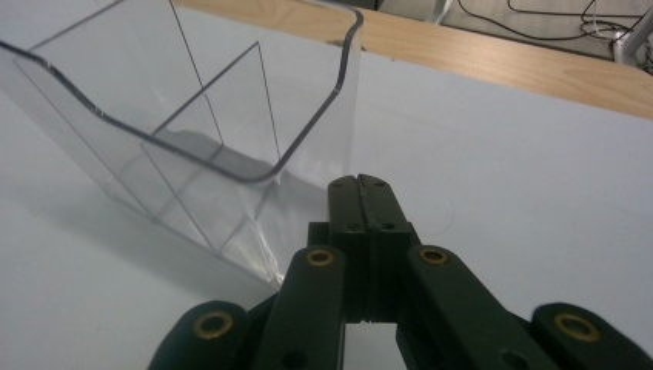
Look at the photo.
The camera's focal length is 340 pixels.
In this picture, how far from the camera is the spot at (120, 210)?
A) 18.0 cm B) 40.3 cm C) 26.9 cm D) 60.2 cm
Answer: A
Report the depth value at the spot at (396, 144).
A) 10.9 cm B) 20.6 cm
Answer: B
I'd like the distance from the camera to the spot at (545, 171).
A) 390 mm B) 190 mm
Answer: B
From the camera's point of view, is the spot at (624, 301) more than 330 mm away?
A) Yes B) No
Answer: B
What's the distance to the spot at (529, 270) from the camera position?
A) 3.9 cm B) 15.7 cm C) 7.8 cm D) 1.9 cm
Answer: B
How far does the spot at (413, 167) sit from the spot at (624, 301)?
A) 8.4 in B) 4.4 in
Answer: B
